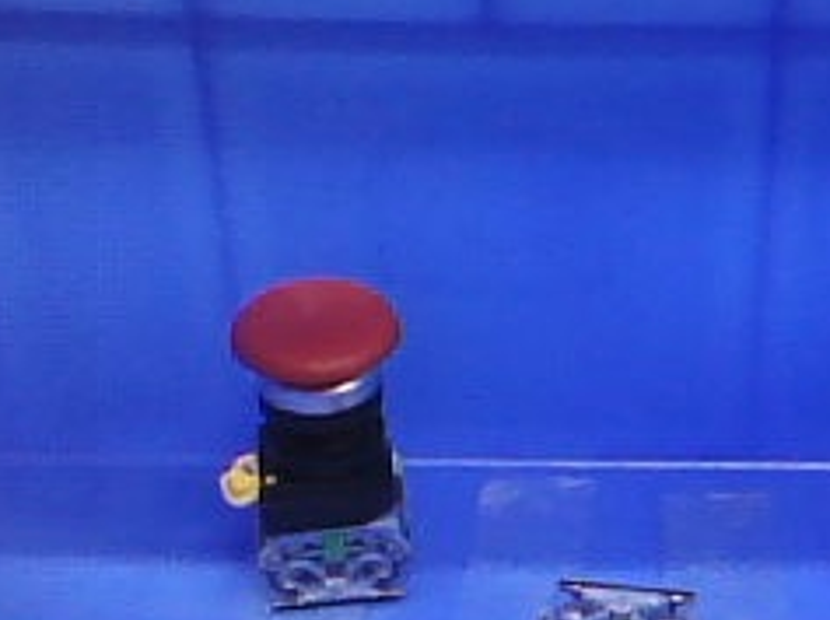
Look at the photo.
(1) depth from camera for the dark red button
[A] 0.73 m [B] 1.47 m [C] 0.37 m
Solution: C
(2) Would a 0.016 m slot accommodate the dark red button widthwise?
[A] No [B] Yes
Solution: A
